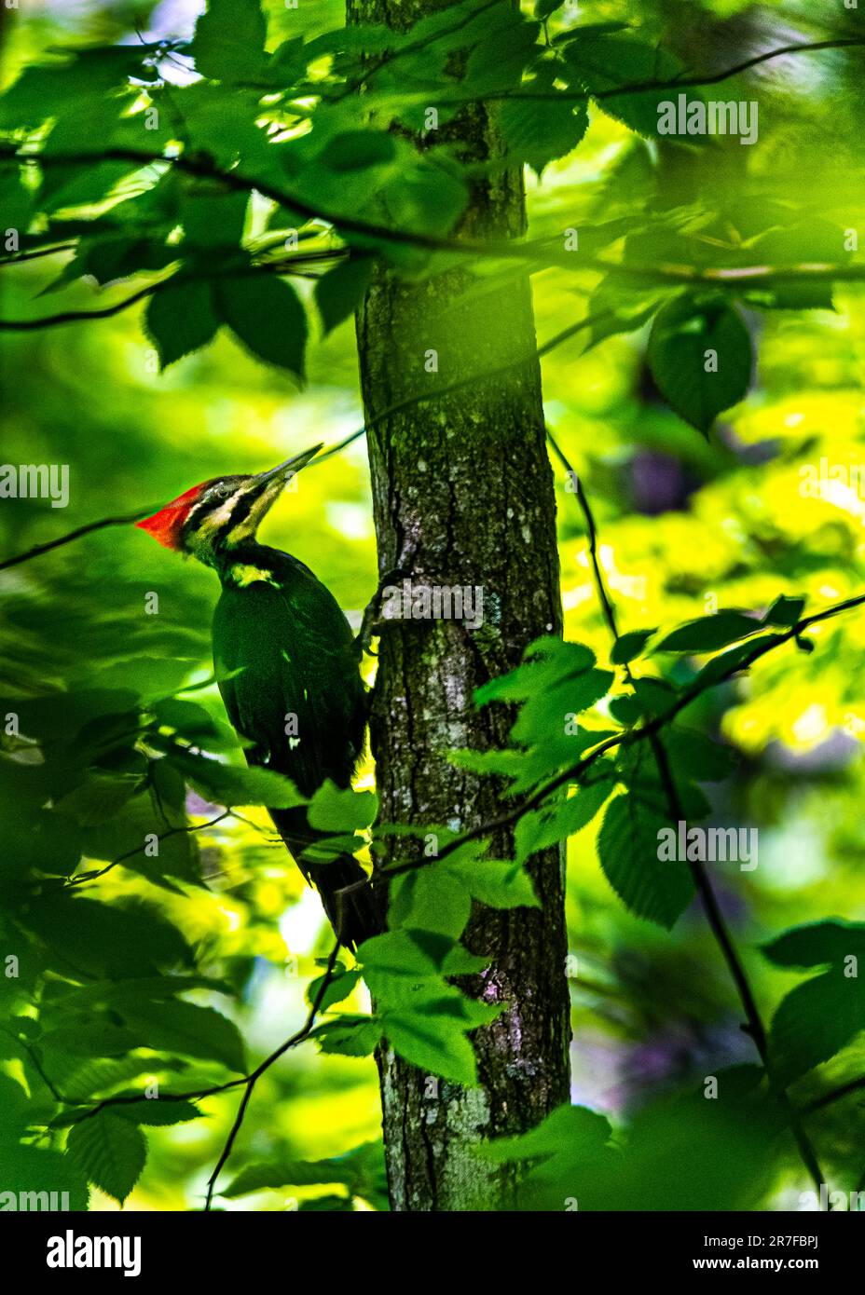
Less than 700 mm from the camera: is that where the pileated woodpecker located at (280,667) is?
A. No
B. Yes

A

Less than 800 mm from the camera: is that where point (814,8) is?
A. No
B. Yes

A

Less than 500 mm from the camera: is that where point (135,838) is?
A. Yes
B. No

B

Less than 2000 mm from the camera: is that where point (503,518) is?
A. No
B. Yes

B

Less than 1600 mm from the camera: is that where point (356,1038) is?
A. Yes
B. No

A

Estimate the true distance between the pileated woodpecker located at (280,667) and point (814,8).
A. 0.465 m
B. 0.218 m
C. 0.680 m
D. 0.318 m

C

